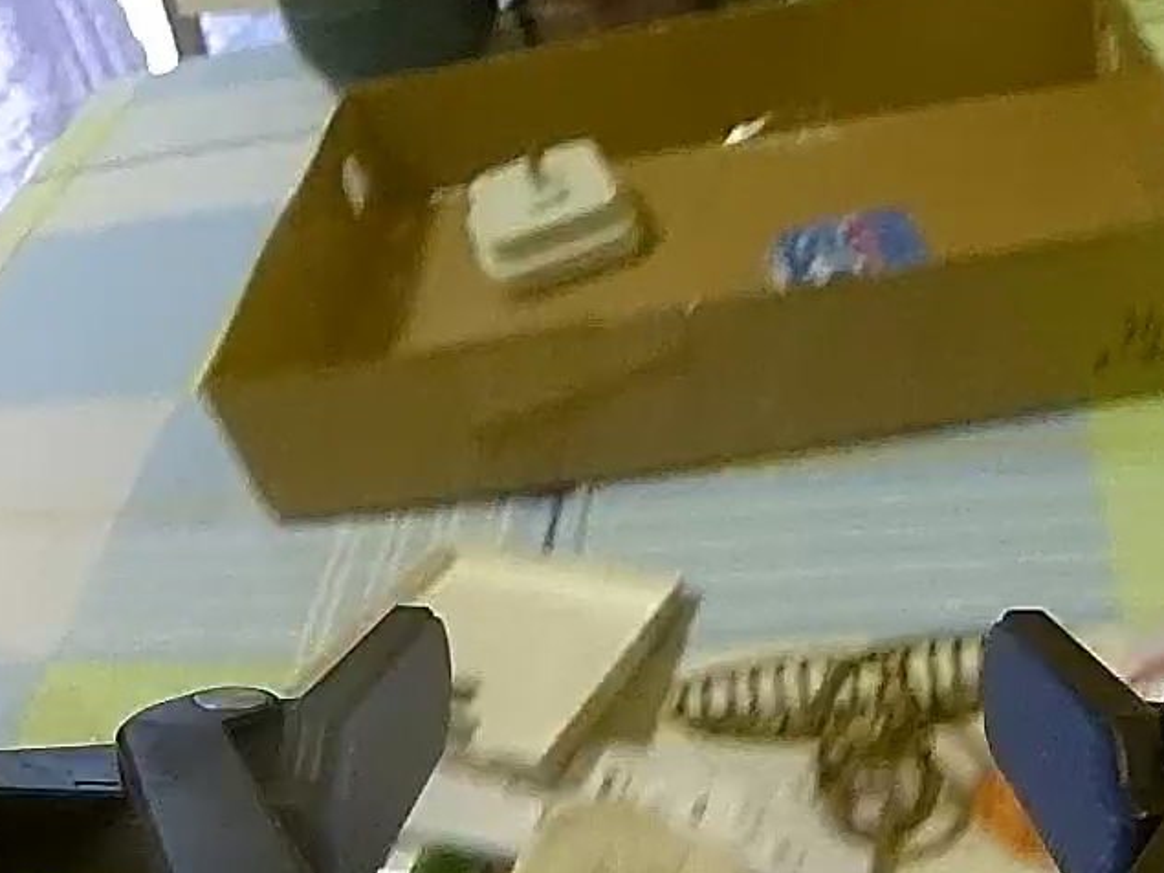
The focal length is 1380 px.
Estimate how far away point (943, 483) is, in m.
0.415
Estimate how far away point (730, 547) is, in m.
0.413
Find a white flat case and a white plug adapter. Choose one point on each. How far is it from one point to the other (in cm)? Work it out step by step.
White flat case: at (565, 653), depth ~ 37.8 cm
White plug adapter: at (554, 221), depth ~ 53.3 cm
Difference in the image plane ~ 13.3 cm
Depth difference = 53.3 - 37.8 = 15.5 cm
Distance = sqrt(difference in the image plane**2 + depth difference**2) = sqrt(13.3**2 + 15.5**2) = 20.4 cm
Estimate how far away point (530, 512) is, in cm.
44.6
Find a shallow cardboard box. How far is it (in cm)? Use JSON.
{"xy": [721, 378], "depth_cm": 42.0}
